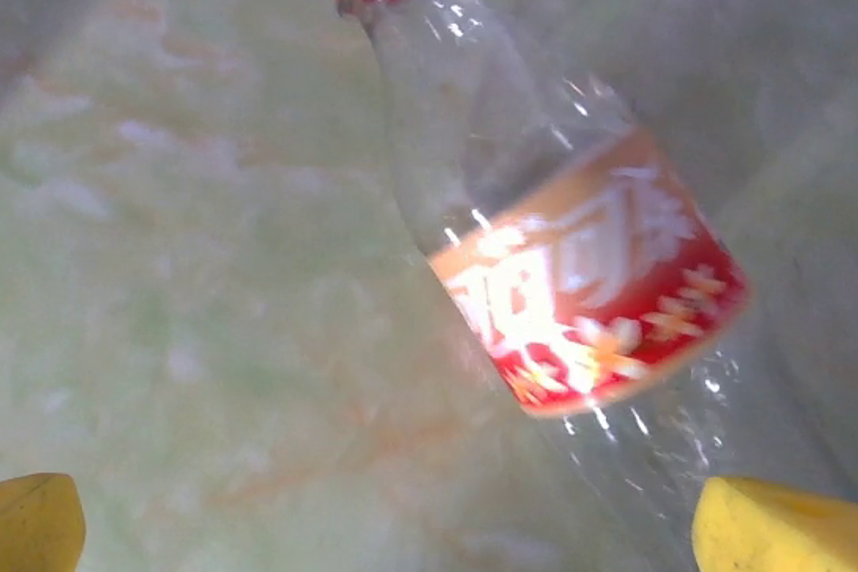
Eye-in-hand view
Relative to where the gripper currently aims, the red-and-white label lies 0.051 m right and 0.009 m up.
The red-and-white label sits 0.135 m from the camera.
